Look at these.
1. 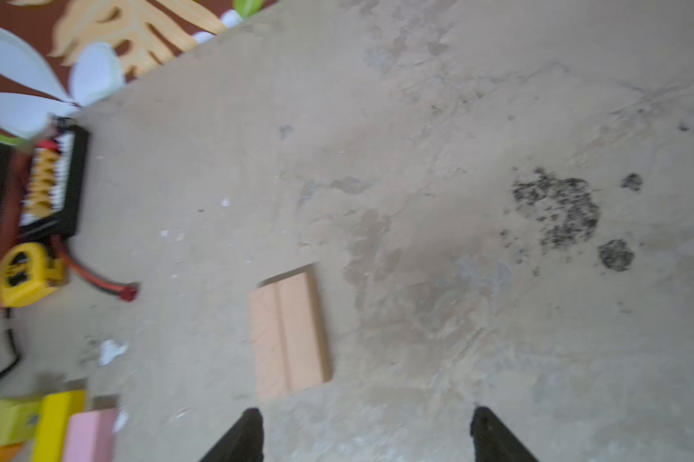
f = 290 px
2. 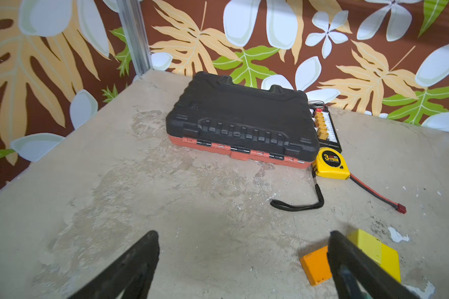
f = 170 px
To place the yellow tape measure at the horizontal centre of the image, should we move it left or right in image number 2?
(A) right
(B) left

B

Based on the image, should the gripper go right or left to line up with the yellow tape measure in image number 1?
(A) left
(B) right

A

